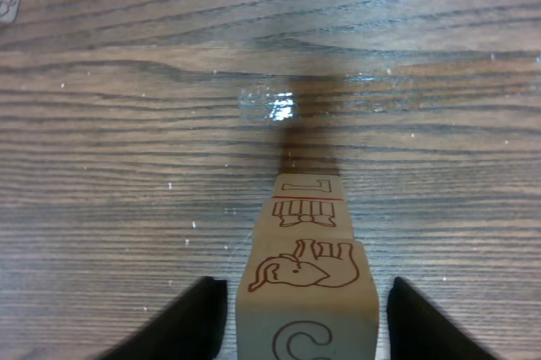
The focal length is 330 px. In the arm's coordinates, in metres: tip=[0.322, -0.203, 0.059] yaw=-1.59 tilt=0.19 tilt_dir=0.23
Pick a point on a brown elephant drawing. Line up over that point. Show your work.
Brown elephant drawing: at (320, 265)
Where the gripper would land: (292, 295)
Offset right in the picture ≈ 0.008 m
Offset up in the picture ≈ 0.015 m
Picture right, in the arm's axes = (cos(yaw), sin(yaw)) = (cos(-1.59), sin(-1.59)) = (-0.019, -1.000)
Picture up, in the arm's axes = (-sin(yaw), cos(yaw)) = (1.000, -0.019)
Move = offset right * picture right + offset up * picture up = 0.008 * (-0.019, -1.000) + 0.015 * (1.000, -0.019) = (0.015, -0.008) m
Target = tip + move = (0.322, -0.203) + (0.015, -0.008) = (0.337, -0.211) m
Distance to move = sqrt(0.015^2 + (-0.008)^2) = 0.017 m
Already lined up (within 0.02 m)? 0.017 < 0.02, so yes
